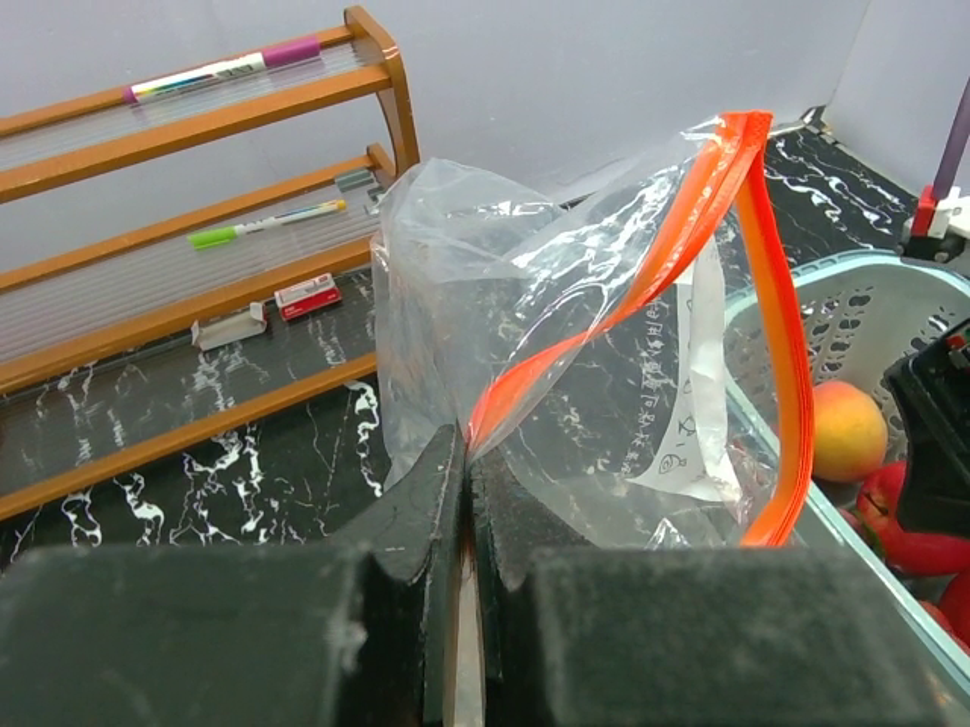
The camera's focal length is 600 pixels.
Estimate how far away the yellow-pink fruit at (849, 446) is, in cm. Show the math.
Real span ≈ 7.5 cm
Endpoints: (849, 482), (851, 385)
Apparent span = √((851 - 849)² + (482 - 385)²) = 97 px
Distance = focal length · real span / apparent span = 600 · 7.5 / 97 = 46.4 cm
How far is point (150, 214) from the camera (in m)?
0.612
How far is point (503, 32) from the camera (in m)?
0.621
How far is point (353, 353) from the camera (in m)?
0.632
